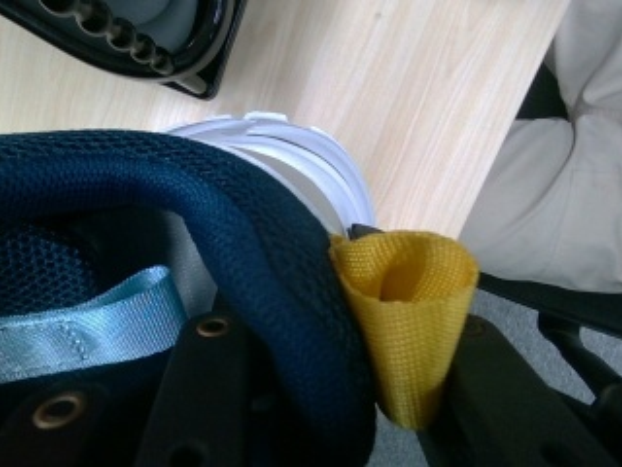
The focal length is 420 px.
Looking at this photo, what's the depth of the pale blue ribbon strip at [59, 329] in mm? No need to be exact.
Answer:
89
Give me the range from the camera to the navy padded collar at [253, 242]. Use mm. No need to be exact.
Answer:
75
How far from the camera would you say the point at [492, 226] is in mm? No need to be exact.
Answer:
501
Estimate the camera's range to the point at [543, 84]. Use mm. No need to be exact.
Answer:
552
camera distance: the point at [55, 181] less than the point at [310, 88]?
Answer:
yep
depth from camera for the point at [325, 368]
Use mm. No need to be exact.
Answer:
68
